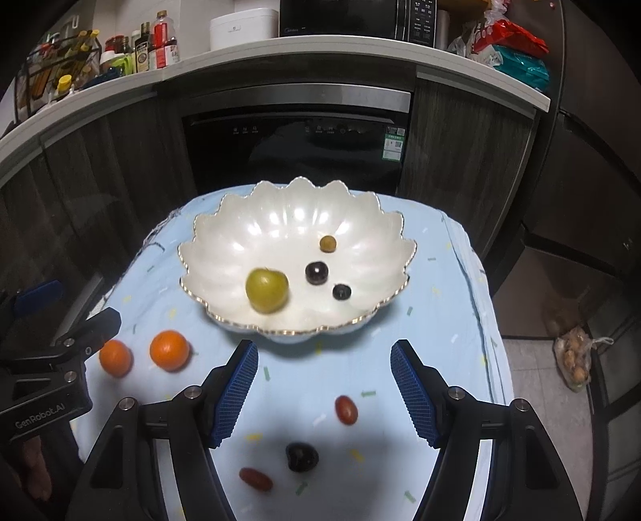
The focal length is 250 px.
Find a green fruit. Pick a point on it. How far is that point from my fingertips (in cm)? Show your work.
Where the fingertips would meet: at (327, 345), depth ≈ 12.9 cm
Green fruit: at (267, 290), depth ≈ 25.4 cm
Forward = object depth - fingertip depth = 25.4 - 12.9 = 12.5 cm
Right of the fingertips ≈ -6.2 cm
Down from the fingertips ≈ -2.3 cm
Straight-line distance = √(forward² + right² + down²) = √(12.5² + (-6.2)² + (-2.3)²) = 14.1 cm
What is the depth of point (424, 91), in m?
0.379
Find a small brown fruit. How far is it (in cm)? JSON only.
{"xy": [327, 243], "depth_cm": 33.4}
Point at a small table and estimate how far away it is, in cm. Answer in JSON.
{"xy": [460, 320], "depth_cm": 27.1}
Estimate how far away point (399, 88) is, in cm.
38.9
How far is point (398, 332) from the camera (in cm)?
26.4
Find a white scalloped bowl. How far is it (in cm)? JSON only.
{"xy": [240, 232], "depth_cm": 34.7}
